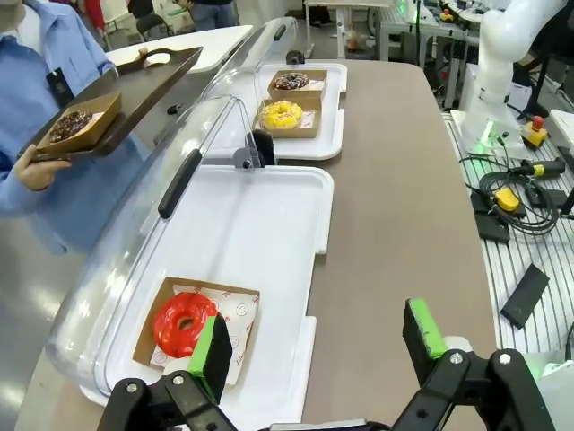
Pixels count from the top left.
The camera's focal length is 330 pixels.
Of the spot at pixel (32, 348) and the spot at pixel (502, 224), which sits deeper in the scene?
Options: the spot at pixel (502, 224) | the spot at pixel (32, 348)
the spot at pixel (32, 348)
What's the as-the-crow-flies distance from the spot at pixel (410, 91) to the spot at pixel (401, 184)?
Options: 75.9 centimeters | 45.7 centimeters
45.7 centimeters
Measure the spot at pixel (344, 346) to the spot at pixel (32, 348), straight line.
Options: 88.6 centimeters | 165.3 centimeters
165.3 centimeters
quick q: the spot at pixel (344, 346) under 30 centimeters from the cam?
Options: Yes | No
No
Which is further into the scene, the spot at pixel (24, 364) or the spot at pixel (401, 184)?
Options: the spot at pixel (24, 364) | the spot at pixel (401, 184)
the spot at pixel (24, 364)
What's the distance from my viewpoint to the spot at pixel (410, 91)?
Options: 23.8 centimeters | 45.6 centimeters | 87.4 centimeters
87.4 centimeters
please estimate depth for the spot at pixel (415, 329)
Options: 5.4 centimeters | 11.0 centimeters | 22.5 centimeters
11.0 centimeters
Measure how far the spot at pixel (502, 224) and the spot at pixel (24, 364) are from each other.
Options: 92.6 centimeters | 446.3 centimeters | 979.5 centimeters | 203.3 centimeters
203.3 centimeters
